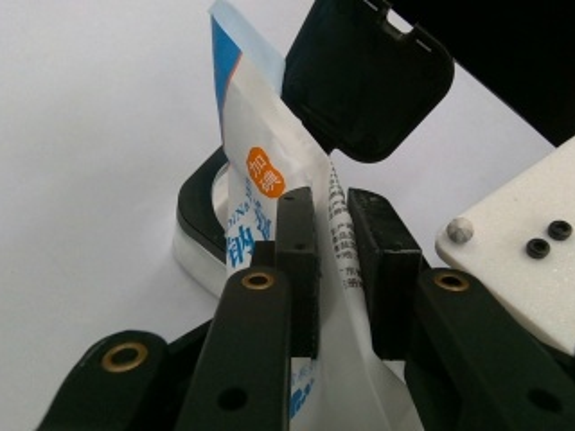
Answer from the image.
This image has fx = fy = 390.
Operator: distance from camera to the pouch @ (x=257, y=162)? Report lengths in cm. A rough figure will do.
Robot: 15 cm or so.
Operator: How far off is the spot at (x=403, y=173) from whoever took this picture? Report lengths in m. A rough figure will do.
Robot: That's 0.34 m.
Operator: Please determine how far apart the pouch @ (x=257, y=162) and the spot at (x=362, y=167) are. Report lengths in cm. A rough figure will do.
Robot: The distance is about 20 cm.
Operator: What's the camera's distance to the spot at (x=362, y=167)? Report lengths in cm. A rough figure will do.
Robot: It's about 33 cm away.
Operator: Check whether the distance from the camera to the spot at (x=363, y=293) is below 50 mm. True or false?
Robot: False.
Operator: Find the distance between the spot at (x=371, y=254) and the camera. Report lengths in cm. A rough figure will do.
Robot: 8 cm or so.
